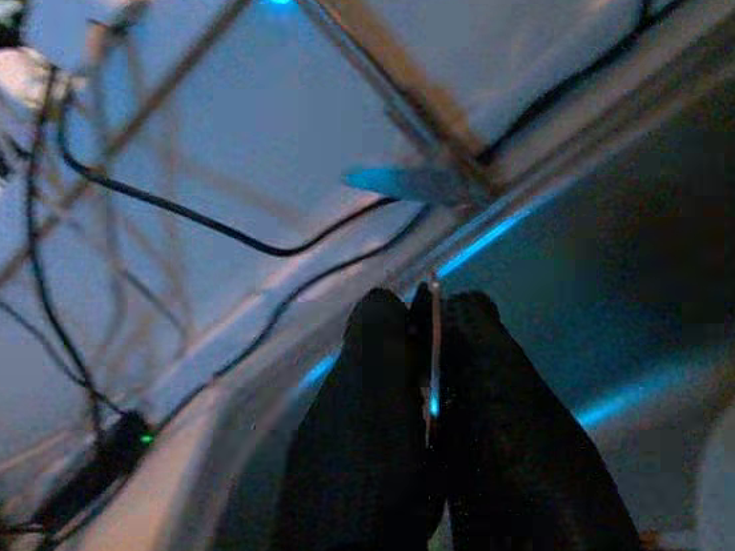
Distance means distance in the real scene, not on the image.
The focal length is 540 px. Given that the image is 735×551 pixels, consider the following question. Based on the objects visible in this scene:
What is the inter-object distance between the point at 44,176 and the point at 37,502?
37.0 centimetres

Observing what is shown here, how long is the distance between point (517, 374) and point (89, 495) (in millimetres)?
543

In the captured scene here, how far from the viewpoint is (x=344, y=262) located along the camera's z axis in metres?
0.419

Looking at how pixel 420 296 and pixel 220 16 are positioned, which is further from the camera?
pixel 220 16

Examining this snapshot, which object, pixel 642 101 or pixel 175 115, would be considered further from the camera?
pixel 175 115

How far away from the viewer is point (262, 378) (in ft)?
1.295

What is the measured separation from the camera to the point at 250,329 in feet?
1.515

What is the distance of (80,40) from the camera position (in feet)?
1.069

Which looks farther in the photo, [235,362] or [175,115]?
[235,362]

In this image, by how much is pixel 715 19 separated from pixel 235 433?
1.266 feet

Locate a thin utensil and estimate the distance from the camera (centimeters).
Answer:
(433, 348), 7.8 centimeters

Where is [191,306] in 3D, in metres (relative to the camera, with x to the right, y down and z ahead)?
(-0.159, 0.028, 0.482)

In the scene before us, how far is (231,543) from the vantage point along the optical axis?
0.319 m

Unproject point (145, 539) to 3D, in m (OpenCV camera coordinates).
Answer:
(-0.146, 0.174, 0.351)

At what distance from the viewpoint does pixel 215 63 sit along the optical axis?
370 millimetres

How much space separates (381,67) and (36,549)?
0.517 m

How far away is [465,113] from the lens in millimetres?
386

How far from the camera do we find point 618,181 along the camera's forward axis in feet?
1.006
